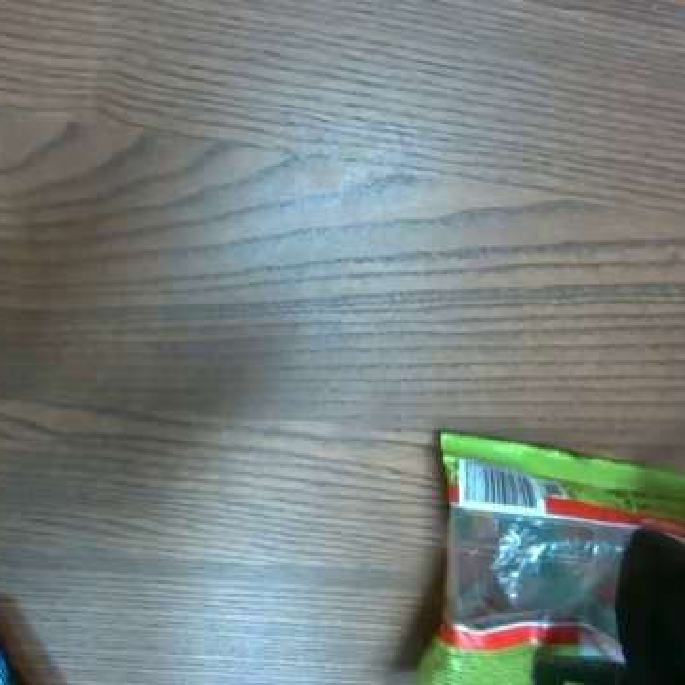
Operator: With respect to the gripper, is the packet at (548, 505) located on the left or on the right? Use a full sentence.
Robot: To grasp the packet at (548, 505), the jaws have to slide right.
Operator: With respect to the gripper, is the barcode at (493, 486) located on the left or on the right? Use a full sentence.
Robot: To grasp the barcode at (493, 486), the jaws have to slide right.
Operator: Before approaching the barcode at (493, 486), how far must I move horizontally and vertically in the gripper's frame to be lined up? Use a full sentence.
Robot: The alignment correction needed for the barcode at (493, 486) in the end effector's frame is 0.104m to the right and 0.123m down.
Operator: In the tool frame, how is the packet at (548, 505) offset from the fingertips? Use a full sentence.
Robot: In the end effector's own frame, reaching the packet at (548, 505) takes a move of 0.134m to the right, 0.136m down and 0.171m forward.
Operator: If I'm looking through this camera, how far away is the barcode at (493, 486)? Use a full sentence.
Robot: The camera depth at the barcode at (493, 486) is 0.302m.
